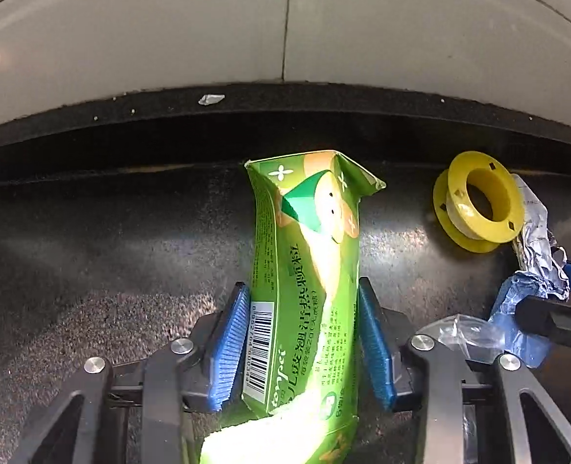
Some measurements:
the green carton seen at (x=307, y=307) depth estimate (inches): 3.5
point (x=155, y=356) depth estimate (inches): 2.9
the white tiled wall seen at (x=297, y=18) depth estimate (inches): 3.7
